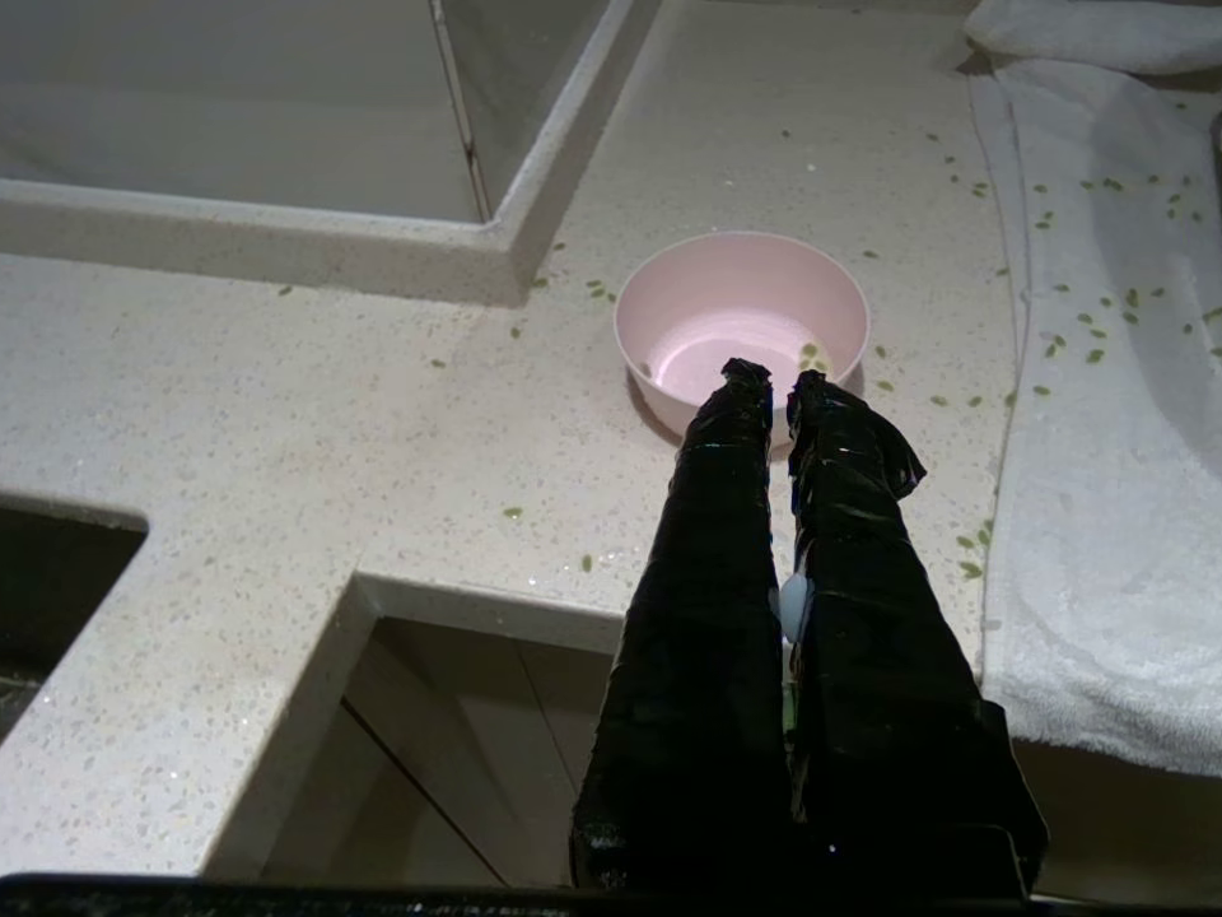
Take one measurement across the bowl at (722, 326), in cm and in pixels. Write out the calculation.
True size ≈ 12.4 cm
Endpoints: (621, 354), (860, 289)
Apparent size = √((860 − 621)² + (354 − 289)²) = 248 px
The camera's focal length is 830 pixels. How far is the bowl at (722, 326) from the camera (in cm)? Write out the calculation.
Depth = focal length × true size ÷ apparent size = 830 × 12.4 ÷ 248 = 41.5 cm
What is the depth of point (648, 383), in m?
0.39
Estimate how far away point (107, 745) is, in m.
0.32
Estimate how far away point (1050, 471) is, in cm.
39.7
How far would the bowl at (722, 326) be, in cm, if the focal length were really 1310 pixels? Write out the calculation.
Depth = focal length × true size ÷ apparent size = 1310 × 12.4 ÷ 248 = 65.5 cm
